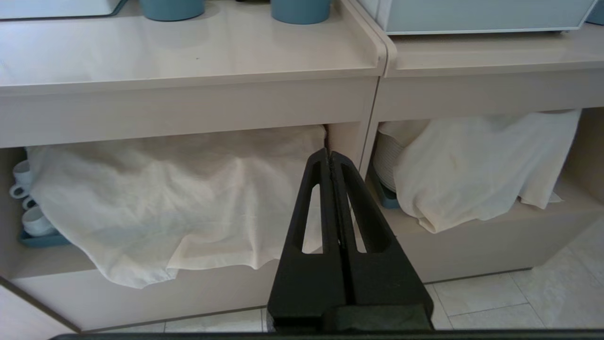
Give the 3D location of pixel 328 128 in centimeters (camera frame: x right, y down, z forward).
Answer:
(6.0, -11.2, 79.6)

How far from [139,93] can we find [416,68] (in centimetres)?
41.4

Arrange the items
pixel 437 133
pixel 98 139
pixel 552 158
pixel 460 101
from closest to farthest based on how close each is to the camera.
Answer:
1. pixel 98 139
2. pixel 460 101
3. pixel 437 133
4. pixel 552 158

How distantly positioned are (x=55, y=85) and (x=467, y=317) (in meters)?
1.302

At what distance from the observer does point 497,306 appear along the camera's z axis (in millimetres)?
1119

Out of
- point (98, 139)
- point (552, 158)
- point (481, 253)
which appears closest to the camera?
point (98, 139)

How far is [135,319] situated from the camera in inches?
38.60

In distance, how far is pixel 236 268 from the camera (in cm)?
83.9

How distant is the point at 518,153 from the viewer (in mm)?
800

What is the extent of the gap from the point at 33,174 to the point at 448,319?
1.314 metres

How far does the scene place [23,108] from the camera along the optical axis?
42.9 cm

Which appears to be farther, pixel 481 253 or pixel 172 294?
pixel 481 253

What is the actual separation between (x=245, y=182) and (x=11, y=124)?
1.357 ft

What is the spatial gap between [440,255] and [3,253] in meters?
1.175

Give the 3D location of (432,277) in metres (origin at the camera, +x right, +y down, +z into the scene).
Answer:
(0.464, 0.385, 1.118)

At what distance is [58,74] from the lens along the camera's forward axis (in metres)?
0.429

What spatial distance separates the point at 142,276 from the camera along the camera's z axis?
0.767 metres

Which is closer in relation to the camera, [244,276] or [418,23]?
[418,23]

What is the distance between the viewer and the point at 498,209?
0.887 meters

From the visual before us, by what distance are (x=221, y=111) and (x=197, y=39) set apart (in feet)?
0.488

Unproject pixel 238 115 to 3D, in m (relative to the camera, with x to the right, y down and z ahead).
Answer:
(-0.107, -0.090, 0.495)

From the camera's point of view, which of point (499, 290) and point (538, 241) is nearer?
point (538, 241)

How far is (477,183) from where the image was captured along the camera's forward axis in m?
0.835
